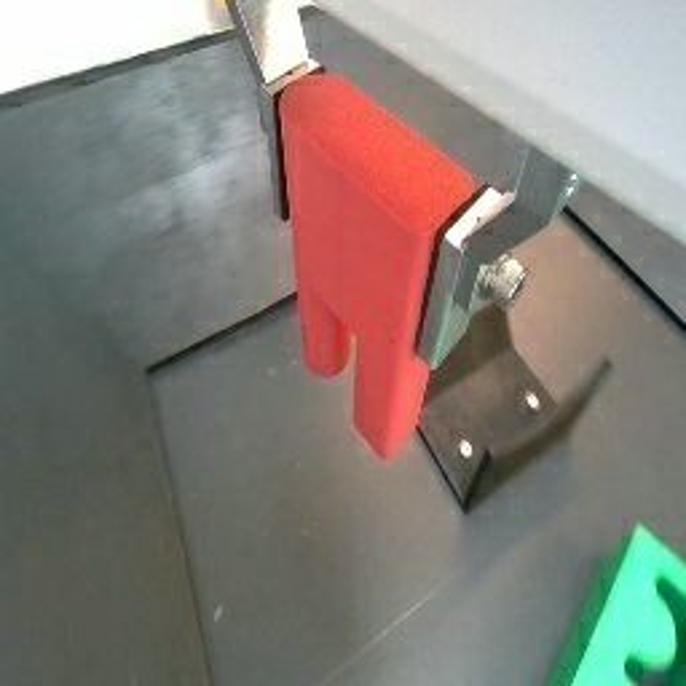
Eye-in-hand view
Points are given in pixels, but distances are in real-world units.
est. distance pixel [531, 167] to pixel [204, 397]:
34.7 centimetres
pixel [204, 397] z-depth:
38.9 centimetres
pixel [100, 296] range from camera:
37.8 centimetres
pixel [277, 242] depth (from camera):
43.0 centimetres
viewer distance to pixel [531, 167]:
8.8 centimetres
